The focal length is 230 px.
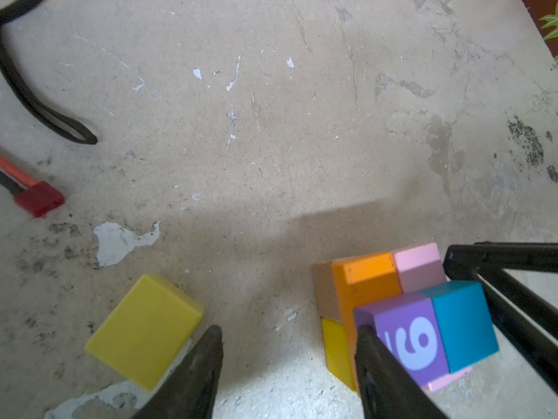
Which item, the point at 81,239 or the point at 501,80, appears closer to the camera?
the point at 81,239

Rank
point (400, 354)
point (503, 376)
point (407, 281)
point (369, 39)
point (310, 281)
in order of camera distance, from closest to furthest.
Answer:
point (400, 354) → point (407, 281) → point (310, 281) → point (503, 376) → point (369, 39)

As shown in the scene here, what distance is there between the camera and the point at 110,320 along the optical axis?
94 millimetres

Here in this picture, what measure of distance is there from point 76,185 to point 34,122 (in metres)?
0.039

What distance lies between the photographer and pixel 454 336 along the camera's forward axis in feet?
0.314

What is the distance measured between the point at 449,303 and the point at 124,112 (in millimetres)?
193

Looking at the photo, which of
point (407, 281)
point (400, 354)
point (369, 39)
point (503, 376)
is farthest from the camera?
point (369, 39)

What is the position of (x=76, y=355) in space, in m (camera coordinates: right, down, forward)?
(-0.092, 0.062, 0.112)

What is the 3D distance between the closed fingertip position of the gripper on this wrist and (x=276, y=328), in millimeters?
44

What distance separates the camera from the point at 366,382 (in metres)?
0.083

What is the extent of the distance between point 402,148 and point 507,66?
22.2cm

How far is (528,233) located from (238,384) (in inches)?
10.97

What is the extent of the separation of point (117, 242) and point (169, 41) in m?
0.127

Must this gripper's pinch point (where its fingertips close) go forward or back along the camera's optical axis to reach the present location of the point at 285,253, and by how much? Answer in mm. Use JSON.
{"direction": "forward", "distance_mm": 53}

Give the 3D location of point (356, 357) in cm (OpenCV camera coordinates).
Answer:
(3.2, 5.7, 9.6)

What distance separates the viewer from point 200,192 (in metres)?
0.143

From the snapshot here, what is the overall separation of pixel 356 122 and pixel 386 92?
49 mm

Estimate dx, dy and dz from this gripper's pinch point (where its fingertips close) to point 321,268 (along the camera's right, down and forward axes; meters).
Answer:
(0.021, -0.018, 0.040)

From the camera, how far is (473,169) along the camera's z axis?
0.211 meters

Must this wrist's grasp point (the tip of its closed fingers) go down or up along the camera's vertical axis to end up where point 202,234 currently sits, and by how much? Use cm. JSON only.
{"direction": "up", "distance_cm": 3.7}

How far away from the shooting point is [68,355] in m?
0.112

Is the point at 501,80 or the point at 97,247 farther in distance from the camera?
the point at 501,80

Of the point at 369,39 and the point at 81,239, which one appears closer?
the point at 81,239

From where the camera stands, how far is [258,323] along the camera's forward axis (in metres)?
0.134

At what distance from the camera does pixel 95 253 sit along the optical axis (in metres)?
0.123

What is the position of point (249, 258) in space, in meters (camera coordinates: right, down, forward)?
(-0.017, 0.027, 0.141)

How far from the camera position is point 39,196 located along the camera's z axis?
0.115 metres
